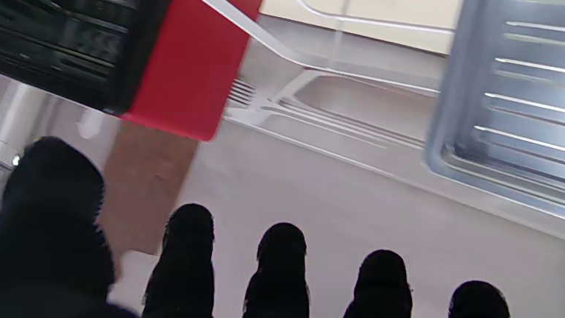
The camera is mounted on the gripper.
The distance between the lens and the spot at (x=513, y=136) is 24.1 cm.
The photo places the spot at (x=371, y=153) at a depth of 52.5 cm.
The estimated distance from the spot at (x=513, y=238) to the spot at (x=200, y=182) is 40.8 cm.
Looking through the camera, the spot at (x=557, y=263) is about 45.0 cm away.
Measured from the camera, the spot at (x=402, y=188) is 51.2 cm away.
